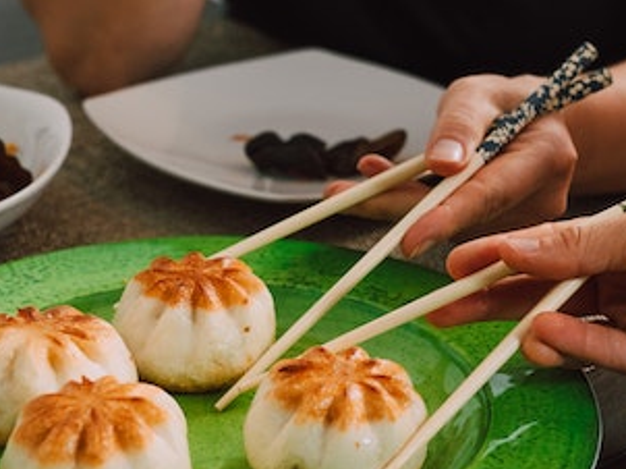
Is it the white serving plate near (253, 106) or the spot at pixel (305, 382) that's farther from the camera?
The white serving plate near (253, 106)

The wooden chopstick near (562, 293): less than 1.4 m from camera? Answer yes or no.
Yes

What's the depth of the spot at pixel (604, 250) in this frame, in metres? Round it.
0.79 m

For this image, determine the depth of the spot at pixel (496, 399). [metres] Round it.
0.79 m

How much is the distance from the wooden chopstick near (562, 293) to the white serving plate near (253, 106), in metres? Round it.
0.35 m

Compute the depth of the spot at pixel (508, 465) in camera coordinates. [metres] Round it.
0.75 m

